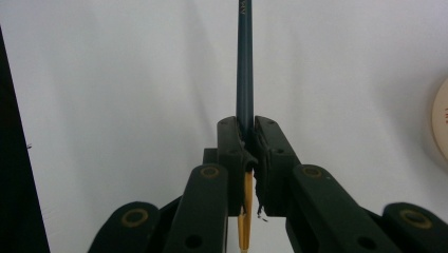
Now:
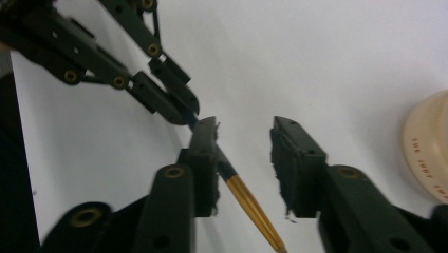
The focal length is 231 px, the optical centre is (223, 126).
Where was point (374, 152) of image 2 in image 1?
[397, 122]
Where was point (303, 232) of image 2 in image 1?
hidden
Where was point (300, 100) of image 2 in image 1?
[319, 61]
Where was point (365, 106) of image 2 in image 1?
[392, 71]
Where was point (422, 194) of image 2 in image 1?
[445, 170]
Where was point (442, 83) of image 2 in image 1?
out of view
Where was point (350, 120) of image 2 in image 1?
[373, 86]
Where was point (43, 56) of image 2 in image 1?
moved
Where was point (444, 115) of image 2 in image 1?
out of view
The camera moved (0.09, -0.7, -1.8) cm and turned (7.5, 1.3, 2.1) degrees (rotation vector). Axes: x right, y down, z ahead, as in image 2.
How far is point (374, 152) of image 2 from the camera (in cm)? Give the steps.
In image 1: (397, 122)
Lens distortion: small
With the camera's turn undone = (397, 122) rotated by (-7.5, -1.3, -2.1) degrees = (390, 146)
Disparity in x = 390 - 374 = 16 px
Pixels from centre = 390 - 223 = 167 px
Depth = (focal length * move right - pixels from centre * move ahead) / disparity = (231 * 0.09 - 167 * (-1.8)) / 16 = (20.79 - (-300.6)) / 16 = 321.39 / 16 = 20.1 cm
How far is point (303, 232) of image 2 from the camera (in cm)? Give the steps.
In image 1: hidden, so can't triangulate
Depth by eye ~ 17.8 cm
